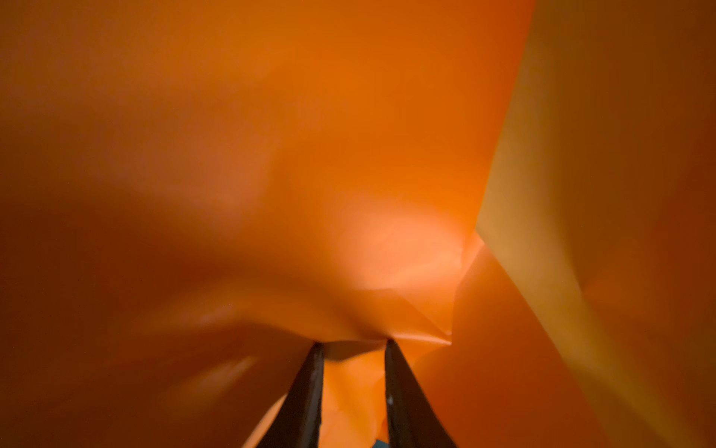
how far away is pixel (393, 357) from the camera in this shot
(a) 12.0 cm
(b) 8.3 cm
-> (b)
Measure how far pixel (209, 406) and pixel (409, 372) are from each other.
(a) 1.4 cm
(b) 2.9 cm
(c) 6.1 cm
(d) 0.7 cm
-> (c)
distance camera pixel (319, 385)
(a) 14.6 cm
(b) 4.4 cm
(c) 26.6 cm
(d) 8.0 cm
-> (d)
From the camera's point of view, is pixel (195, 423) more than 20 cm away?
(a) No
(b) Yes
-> (a)
